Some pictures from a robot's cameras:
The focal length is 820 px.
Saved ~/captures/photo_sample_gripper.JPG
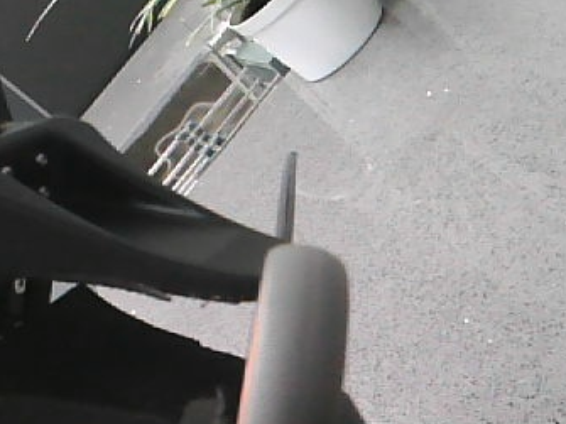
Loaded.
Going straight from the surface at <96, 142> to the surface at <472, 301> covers 42.3 centimeters.
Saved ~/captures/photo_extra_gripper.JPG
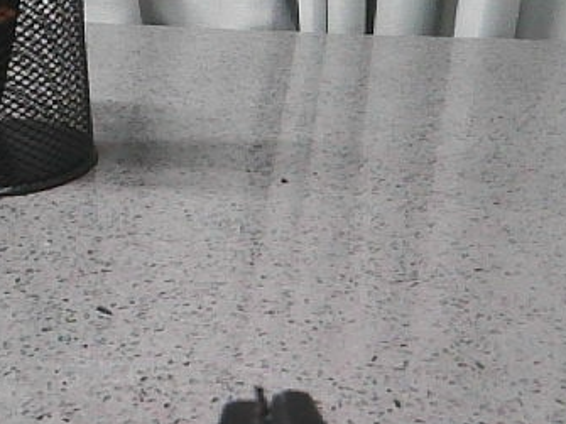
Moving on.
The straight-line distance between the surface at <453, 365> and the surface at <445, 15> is 42.5 centimeters.
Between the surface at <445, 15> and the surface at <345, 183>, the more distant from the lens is the surface at <445, 15>.
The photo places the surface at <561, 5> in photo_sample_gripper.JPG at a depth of 77.7 centimeters.
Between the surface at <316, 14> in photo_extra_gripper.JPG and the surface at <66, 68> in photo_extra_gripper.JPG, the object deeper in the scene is the surface at <316, 14> in photo_extra_gripper.JPG.
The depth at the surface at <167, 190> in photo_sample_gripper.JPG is 22.1 centimeters.
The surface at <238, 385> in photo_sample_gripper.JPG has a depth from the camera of 22.7 centimeters.
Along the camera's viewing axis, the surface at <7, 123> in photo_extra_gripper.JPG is 33.5 centimeters out.
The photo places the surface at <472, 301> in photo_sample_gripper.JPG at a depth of 58.6 centimeters.
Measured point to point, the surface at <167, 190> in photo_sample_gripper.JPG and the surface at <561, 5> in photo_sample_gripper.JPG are 65.2 centimeters apart.
